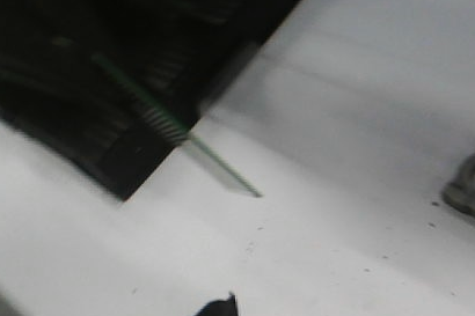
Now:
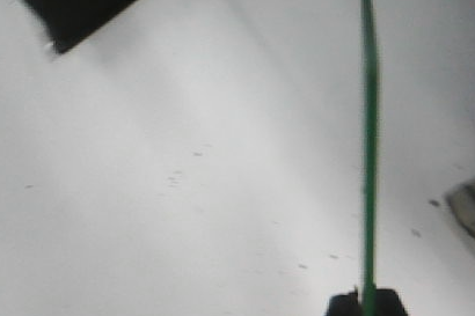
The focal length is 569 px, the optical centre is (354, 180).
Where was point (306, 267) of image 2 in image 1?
[368, 271]
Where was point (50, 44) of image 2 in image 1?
[112, 198]
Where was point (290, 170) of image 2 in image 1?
[332, 218]
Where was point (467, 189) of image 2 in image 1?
[452, 184]
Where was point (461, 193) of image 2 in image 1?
[450, 188]
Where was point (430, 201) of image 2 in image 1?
[432, 204]
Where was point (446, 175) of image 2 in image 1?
[436, 186]
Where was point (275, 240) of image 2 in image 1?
[339, 262]
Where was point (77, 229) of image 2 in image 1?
[185, 311]
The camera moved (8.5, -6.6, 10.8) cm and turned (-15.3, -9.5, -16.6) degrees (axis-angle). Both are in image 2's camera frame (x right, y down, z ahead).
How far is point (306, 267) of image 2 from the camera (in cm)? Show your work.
Match in image 1: (368, 271)
Lens distortion: small
With the camera's turn undone = (368, 271) rotated by (15.3, 9.5, 16.6) degrees = (457, 134)
Parallax in x = 457 − 306 = 151 px
Pixels from centre = 457 − 354 = 103 px
Depth = (focal length × move right − pixels from centre × move ahead) / parallax = (569 × 8.5 − 103 × 10.8) / 151 = (4836.5 − 1112.4) / 151 = 3724.1 / 151 = 24.7 cm
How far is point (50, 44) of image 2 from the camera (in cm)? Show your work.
Match in image 1: (112, 198)
Lens distortion: small
With the camera's turn undone = (112, 198) rotated by (15.3, 9.5, 16.6) degrees = (235, -8)
Parallax in x = 235 − 50 = 185 px
Pixels from centre = 235 − 354 = -119 px
Depth = (focal length × move right − pixels from centre × move ahead) / parallax = (569 × 8.5 − (-119) × 10.8) / 185 = (4836.5 − (-1285.2)) / 185 = 6121.7 / 185 = 33.1 cm
